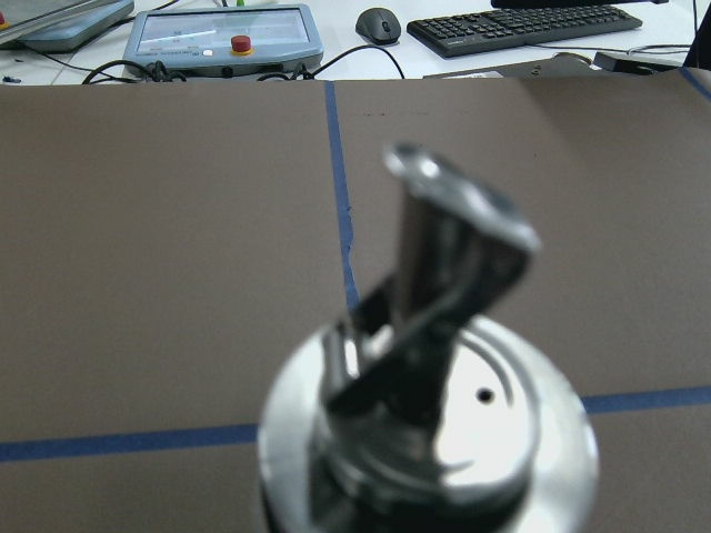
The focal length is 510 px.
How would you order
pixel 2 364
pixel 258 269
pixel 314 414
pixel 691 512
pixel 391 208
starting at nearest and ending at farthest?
pixel 314 414
pixel 691 512
pixel 2 364
pixel 258 269
pixel 391 208

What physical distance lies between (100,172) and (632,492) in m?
0.415

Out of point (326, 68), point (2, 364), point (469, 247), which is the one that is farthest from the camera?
point (326, 68)

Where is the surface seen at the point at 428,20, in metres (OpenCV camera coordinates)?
(0.130, -0.445, 0.934)

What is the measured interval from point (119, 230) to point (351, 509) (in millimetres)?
271

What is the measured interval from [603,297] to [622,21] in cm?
87.5

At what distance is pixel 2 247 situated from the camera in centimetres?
34.3

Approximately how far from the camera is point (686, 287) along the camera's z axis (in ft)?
1.107

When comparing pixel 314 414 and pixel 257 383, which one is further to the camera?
pixel 257 383

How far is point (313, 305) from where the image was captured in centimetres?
31.5

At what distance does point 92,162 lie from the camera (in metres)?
0.420

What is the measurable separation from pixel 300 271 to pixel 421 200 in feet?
0.678

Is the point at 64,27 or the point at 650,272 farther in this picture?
the point at 64,27

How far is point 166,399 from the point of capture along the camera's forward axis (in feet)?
0.870

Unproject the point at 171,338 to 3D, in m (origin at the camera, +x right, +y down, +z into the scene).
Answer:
(-0.106, 0.042, 0.294)

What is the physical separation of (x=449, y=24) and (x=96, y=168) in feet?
2.375

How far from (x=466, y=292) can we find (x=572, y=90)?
0.485 m

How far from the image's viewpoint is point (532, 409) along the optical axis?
0.619 ft

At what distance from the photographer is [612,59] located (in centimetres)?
75.5

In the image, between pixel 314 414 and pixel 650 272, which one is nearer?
pixel 314 414

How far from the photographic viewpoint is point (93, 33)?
2.799ft

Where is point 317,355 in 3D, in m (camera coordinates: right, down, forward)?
(-0.017, 0.039, 0.218)

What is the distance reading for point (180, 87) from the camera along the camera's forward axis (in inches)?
20.57
